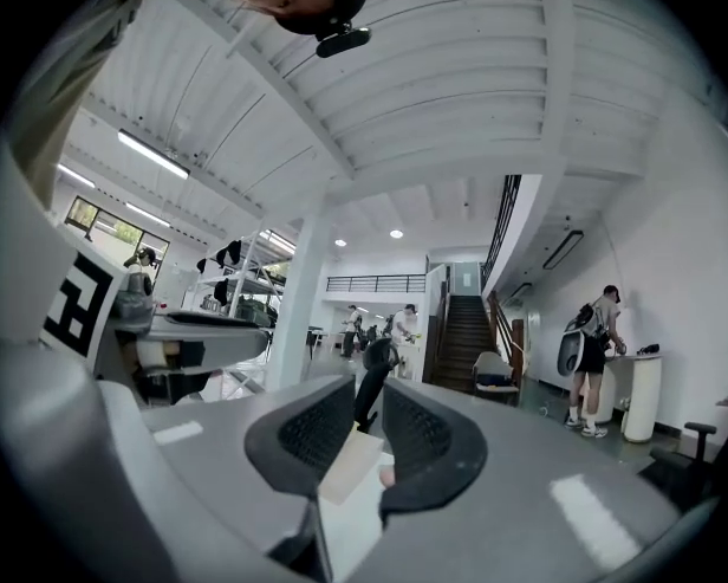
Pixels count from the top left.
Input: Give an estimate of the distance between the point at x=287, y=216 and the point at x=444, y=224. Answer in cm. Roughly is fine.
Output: 516 centimeters
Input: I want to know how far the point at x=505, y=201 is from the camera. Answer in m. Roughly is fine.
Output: 2.61 meters
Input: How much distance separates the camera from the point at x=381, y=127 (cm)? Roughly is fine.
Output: 127 centimeters
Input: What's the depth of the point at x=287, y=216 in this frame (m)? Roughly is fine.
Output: 2.43 meters
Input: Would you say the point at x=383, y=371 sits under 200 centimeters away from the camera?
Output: yes
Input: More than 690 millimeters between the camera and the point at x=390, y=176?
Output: yes
